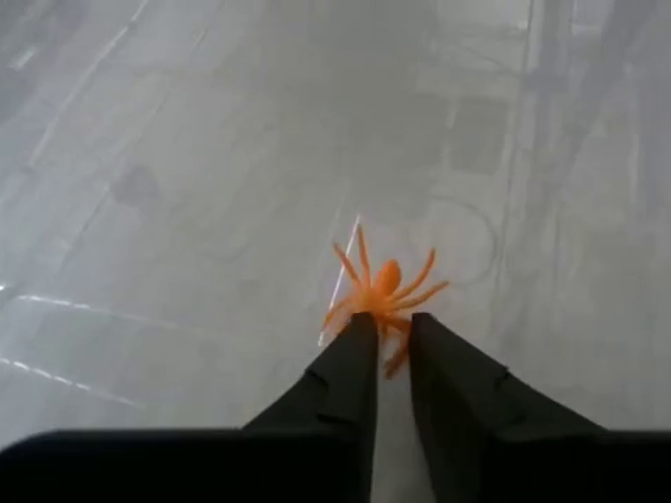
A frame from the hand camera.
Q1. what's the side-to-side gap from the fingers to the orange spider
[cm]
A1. Measured left/right from the fingertips, the orange spider sits 0.5 centimetres to the left.

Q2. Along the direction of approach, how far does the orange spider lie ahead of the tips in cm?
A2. The forward distance from the fingertips along the gripper's axis to the orange spider is 0.5 centimetres.

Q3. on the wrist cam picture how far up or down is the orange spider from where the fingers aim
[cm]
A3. To bring the jaws onto the orange spider vertically in the wrist view, the gripper should travel 0.7 centimetres up.

